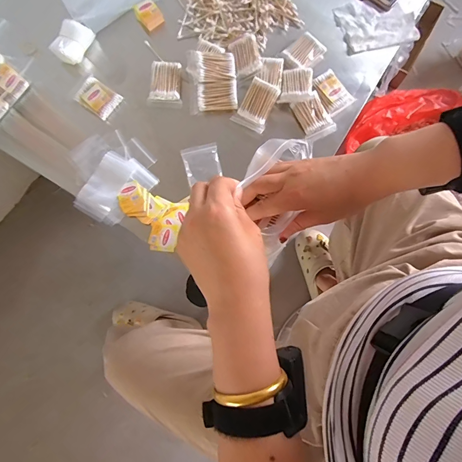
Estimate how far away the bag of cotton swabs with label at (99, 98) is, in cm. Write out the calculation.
Endpoints: (81, 86), (115, 110)
Real size ≈ 8.0 cm
Apparent size = √((115 - 81)² + (110 - 86)²) = 42 px
Focal length ≈ 320 px
Depth = focal length · real size / apparent size = 320 · 8.0 / 42 = 61.0 cm
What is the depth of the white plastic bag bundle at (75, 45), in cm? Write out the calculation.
Endpoints: (82, 24), (60, 60)
Real size ≈ 8.2 cm
Apparent size = √((82 - 60)² + (60 - 24)²) = 42 px
Depth = focal length · real size / apparent size = 320 · 8.2 / 42 = 62.5 cm
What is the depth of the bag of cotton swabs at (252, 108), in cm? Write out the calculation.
Endpoints: (268, 82), (246, 127)
Real size ≈ 9.5 cm
Apparent size = √((268 - 246)² + (127 - 82)²) = 50 px
Depth = focal length · real size / apparent size = 320 · 9.5 / 50 = 60.8 cm
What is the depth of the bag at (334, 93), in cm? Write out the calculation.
Endpoints: (319, 75), (343, 109)
Real size ≈ 8.0 cm
Apparent size = √((343 - 319)² + (109 - 75)²) = 42 px
Depth = focal length · real size / apparent size = 320 · 8.0 / 42 = 61.0 cm
